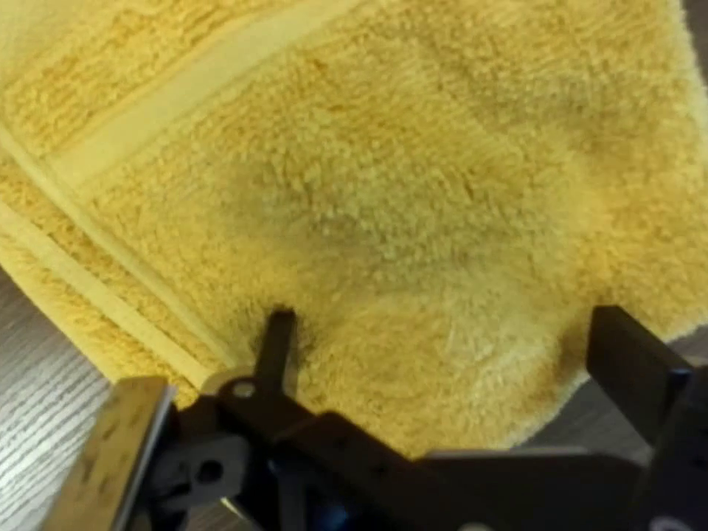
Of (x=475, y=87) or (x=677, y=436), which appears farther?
(x=475, y=87)

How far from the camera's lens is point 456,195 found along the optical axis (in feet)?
0.47

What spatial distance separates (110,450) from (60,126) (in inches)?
3.27

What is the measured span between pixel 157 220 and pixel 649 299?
0.14 metres

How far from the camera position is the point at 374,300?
0.496ft

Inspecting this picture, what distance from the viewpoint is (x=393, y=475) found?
8.0 centimetres

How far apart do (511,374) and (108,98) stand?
0.425 ft

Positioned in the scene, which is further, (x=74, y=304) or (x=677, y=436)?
(x=74, y=304)

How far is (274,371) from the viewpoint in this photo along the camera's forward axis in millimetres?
121

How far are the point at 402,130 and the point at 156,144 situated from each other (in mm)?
61

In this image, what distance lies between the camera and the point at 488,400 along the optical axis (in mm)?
157

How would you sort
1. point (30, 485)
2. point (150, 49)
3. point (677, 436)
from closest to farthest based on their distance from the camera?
point (677, 436) < point (150, 49) < point (30, 485)

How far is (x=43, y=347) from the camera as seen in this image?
166 millimetres

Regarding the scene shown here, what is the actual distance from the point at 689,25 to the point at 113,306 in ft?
0.56

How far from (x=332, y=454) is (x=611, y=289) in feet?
0.34

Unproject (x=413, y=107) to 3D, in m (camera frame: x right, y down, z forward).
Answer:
(0.015, -0.040, 0.137)

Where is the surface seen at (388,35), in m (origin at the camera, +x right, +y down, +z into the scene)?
(0.008, -0.056, 0.132)

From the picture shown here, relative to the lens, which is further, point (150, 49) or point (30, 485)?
point (30, 485)

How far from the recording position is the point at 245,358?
15.1 cm

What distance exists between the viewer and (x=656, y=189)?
146mm

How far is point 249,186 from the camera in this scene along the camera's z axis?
14.0cm

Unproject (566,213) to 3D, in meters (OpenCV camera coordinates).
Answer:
(0.058, -0.014, 0.148)

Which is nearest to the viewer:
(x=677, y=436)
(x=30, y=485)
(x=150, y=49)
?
(x=677, y=436)
